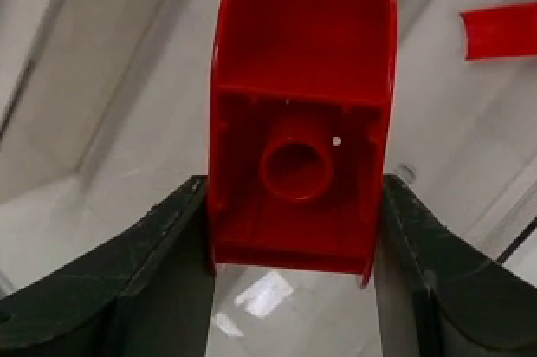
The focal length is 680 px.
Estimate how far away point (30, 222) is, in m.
0.293
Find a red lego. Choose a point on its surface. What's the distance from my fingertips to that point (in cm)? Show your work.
Where the fingertips would meet: at (291, 189), depth ≈ 14.9 cm
Red lego: at (304, 49), depth ≈ 13.4 cm
Ahead = object depth - fingertip depth = 13.4 - 14.9 = -1.5 cm
Right of the fingertips ≈ 0.3 cm
Down from the fingertips ≈ -2.9 cm
Distance = √(ahead² + right² + down²) = √((-1.5)² + 0.3² + (-2.9)²) = 3.3 cm
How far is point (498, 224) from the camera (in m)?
0.235
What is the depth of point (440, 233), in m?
0.105
